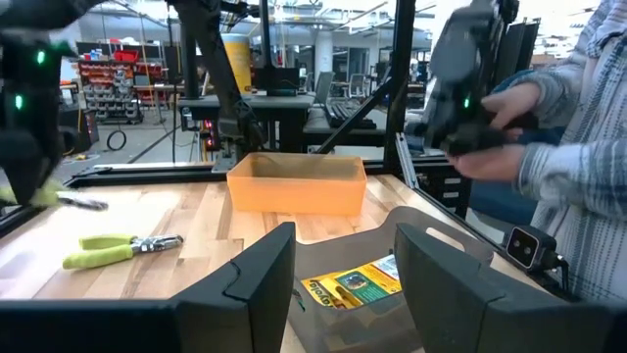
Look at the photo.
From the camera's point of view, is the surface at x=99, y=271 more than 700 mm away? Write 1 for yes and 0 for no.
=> 0
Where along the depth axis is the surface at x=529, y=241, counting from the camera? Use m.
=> Roughly 0.394 m.
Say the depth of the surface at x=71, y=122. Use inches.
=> 129.7 in or so.
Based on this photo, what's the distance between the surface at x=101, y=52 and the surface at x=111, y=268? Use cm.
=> Looks like 459.8 cm.
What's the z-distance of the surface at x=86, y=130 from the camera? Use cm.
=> Maybe 351.3 cm.
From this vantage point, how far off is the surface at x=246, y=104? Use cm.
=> It's roughly 72.1 cm from the lens.
